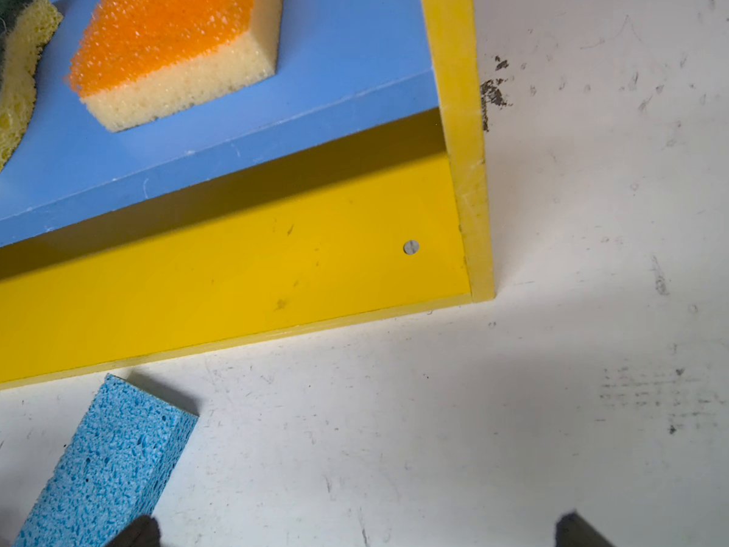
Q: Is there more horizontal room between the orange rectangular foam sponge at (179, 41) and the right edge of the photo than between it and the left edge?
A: yes
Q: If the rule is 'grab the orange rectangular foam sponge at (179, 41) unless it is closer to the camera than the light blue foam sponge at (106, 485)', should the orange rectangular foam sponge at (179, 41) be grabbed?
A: no
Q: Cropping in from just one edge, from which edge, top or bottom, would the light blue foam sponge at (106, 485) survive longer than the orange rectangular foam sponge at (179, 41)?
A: top
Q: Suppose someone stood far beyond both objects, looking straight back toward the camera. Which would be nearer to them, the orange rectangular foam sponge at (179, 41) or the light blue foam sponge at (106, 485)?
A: the light blue foam sponge
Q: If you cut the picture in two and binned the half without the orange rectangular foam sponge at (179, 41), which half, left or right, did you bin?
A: right
